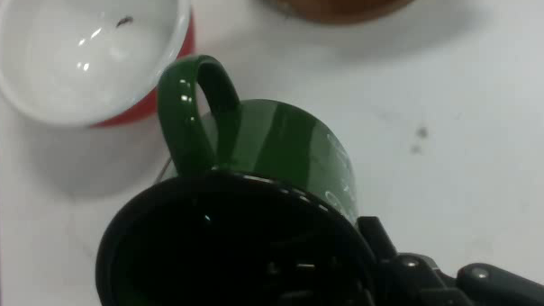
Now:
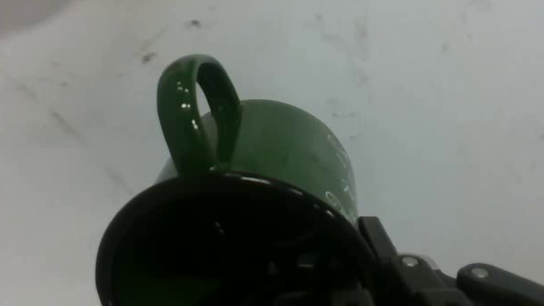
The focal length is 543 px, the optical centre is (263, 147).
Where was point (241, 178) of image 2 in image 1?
moved
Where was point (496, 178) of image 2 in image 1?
out of view
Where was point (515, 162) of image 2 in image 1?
out of view
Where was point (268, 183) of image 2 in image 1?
moved
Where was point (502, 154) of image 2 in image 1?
out of view
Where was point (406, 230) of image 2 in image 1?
out of view
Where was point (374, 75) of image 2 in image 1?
hidden
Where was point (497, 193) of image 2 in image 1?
out of view
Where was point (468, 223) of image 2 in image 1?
out of view
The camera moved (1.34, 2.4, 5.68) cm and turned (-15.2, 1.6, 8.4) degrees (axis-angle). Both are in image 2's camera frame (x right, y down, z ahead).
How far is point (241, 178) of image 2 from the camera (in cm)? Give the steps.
In image 1: it moved, so can't triangulate
Estimated depth ≈ 13.0 cm
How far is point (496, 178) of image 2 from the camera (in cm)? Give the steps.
In image 1: out of view, so can't triangulate
Estimated depth ≈ 26.7 cm
